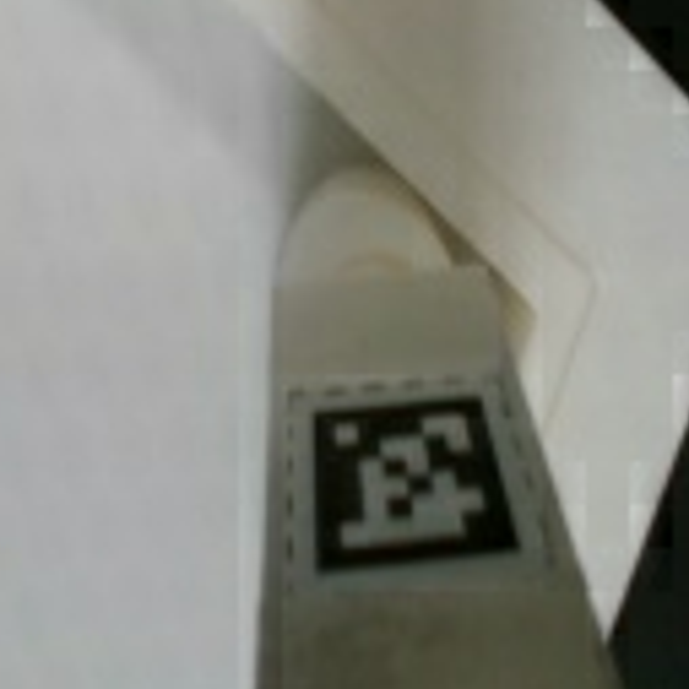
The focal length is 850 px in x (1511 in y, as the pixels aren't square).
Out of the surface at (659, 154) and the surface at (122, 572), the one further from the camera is the surface at (122, 572).
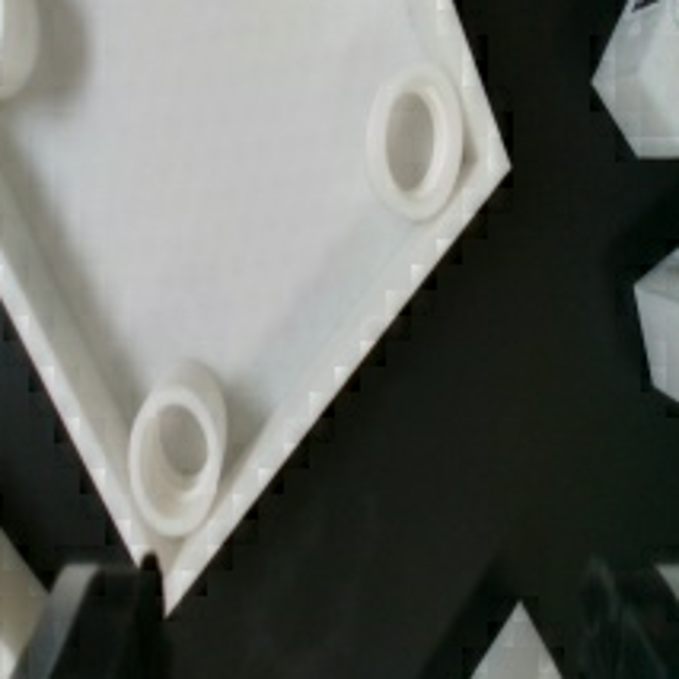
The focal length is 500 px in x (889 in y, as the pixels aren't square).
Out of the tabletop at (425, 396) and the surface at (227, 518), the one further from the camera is the tabletop at (425, 396).
